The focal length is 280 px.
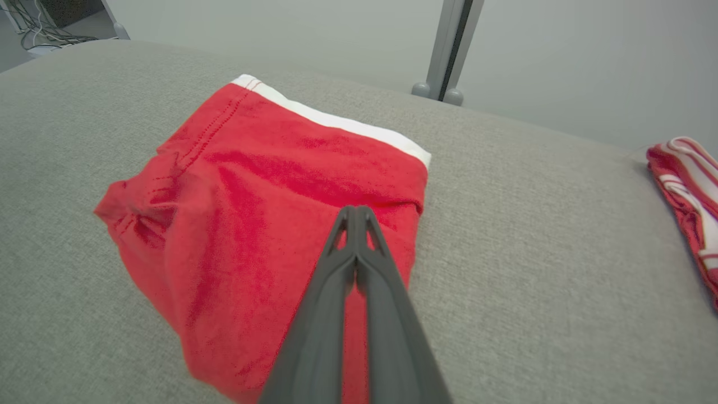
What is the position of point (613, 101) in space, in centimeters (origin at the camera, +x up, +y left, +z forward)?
(16.9, -45.9, 47.0)

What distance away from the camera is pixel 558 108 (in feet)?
1.70

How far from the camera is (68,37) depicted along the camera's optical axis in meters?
1.37

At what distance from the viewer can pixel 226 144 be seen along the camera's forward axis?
0.17 meters

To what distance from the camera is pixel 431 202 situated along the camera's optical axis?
0.21 meters

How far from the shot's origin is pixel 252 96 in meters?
0.18

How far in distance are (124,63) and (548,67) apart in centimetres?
67.7

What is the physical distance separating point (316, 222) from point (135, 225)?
0.291 ft

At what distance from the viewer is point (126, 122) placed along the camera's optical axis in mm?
264

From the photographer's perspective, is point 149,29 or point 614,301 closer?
point 614,301

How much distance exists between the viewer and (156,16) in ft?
2.50

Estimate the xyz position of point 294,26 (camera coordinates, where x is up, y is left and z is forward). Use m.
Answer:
(0.384, 0.138, 0.616)

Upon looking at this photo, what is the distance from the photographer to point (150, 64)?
0.37 meters

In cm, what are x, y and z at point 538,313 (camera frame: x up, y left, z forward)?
(-6.8, -10.6, 15.6)

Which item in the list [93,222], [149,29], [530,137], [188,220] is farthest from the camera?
[149,29]

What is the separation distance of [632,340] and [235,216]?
0.764 feet

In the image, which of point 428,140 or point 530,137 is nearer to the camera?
point 428,140

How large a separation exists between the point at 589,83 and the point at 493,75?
0.16 m

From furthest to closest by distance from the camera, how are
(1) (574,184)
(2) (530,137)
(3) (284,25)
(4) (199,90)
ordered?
(3) (284,25)
(4) (199,90)
(2) (530,137)
(1) (574,184)

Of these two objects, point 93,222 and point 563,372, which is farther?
point 93,222

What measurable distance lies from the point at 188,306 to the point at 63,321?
0.339 ft

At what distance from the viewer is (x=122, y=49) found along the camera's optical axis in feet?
1.36

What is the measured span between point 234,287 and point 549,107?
625 millimetres
